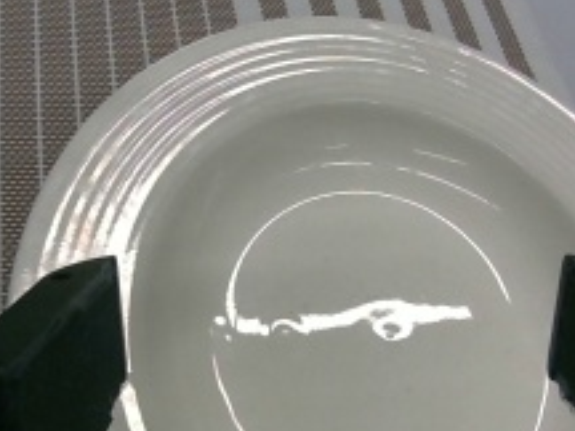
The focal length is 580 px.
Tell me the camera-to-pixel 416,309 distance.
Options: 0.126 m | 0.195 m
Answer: 0.195 m
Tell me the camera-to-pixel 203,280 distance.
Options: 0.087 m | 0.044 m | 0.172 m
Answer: 0.172 m
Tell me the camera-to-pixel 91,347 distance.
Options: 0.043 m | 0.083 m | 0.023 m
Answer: 0.083 m
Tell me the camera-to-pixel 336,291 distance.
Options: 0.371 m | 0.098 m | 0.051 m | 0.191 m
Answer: 0.191 m
